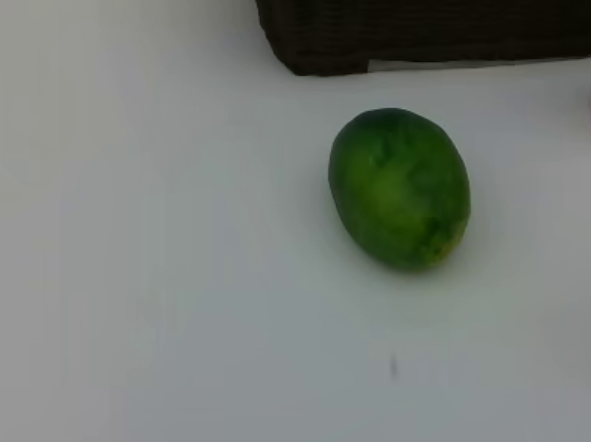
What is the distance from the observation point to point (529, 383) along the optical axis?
1.344 ft

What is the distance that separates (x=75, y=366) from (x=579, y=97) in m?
0.313

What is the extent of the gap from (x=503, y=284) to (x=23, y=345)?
8.99 inches

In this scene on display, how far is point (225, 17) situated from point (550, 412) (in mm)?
317

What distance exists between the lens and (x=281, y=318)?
17.15 inches

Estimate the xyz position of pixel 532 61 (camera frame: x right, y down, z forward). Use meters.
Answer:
(0.139, -0.093, 0.544)

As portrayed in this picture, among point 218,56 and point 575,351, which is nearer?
point 575,351

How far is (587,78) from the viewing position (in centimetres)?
53.5

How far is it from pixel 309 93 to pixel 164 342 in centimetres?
18.2

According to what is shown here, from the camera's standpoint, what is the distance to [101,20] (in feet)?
1.904

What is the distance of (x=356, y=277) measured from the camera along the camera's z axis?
1.478ft

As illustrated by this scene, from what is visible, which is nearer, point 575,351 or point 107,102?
point 575,351

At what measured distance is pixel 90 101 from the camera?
534mm

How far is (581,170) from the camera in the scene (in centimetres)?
49.1

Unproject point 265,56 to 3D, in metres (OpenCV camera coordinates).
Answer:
(-0.018, -0.098, 0.557)

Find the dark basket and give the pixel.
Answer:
(442, 9)

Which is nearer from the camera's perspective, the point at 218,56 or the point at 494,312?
the point at 494,312

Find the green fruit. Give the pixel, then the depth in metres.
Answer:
(400, 187), 0.421 metres

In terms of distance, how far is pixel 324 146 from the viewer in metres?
0.508
